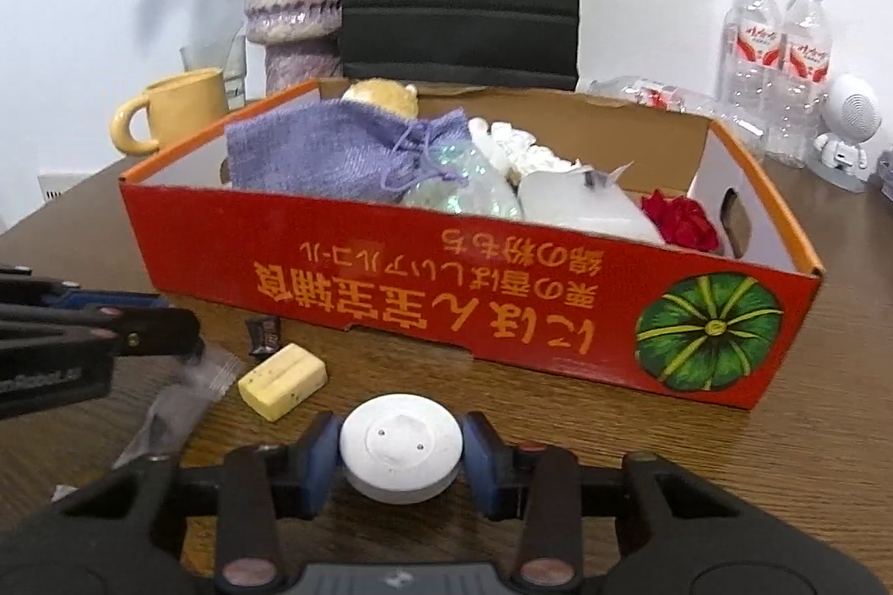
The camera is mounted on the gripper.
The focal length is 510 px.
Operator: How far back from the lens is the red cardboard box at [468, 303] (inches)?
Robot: 7.8 inches
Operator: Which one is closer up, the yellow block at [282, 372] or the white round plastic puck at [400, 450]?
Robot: The white round plastic puck
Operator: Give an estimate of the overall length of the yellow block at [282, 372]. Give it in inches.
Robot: 1.4 inches
